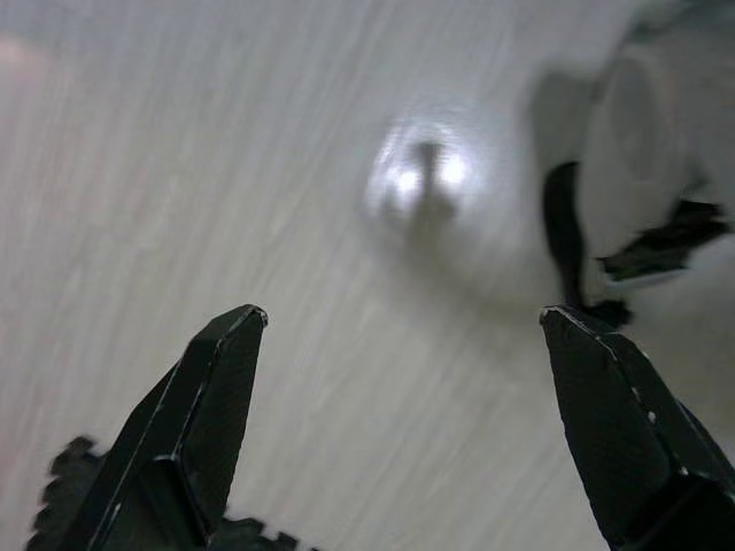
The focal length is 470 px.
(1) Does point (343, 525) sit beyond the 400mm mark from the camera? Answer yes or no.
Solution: yes
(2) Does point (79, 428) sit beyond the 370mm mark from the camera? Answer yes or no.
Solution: yes
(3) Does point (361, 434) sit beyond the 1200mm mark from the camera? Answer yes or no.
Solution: no
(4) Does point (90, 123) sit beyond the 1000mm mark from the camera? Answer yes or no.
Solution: no
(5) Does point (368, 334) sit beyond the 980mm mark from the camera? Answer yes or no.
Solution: no
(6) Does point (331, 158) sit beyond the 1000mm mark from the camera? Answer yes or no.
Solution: no
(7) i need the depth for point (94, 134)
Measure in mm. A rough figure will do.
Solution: ~541mm
